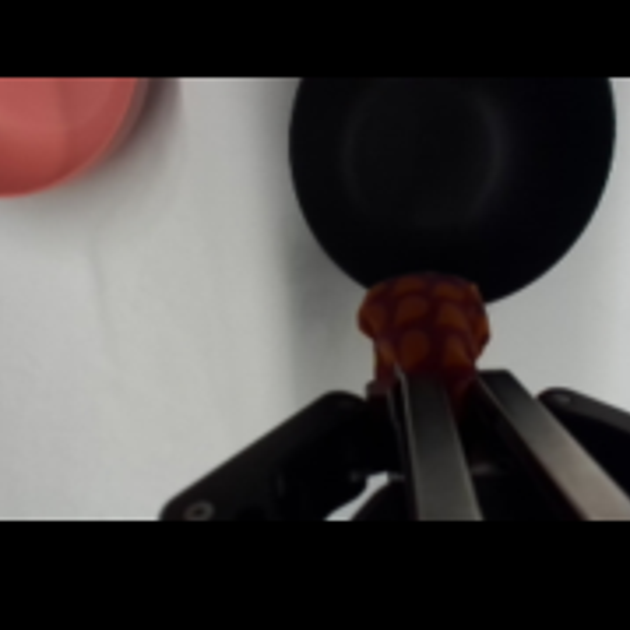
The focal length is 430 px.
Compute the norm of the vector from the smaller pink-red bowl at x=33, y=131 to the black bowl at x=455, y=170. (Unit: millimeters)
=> 281
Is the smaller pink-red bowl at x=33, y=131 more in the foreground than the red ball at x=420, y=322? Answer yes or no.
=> no
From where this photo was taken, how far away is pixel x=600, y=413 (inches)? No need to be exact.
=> 4
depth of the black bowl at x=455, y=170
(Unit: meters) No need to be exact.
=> 0.28
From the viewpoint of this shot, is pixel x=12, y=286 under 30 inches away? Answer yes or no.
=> yes
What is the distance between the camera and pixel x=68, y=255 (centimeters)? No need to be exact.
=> 31
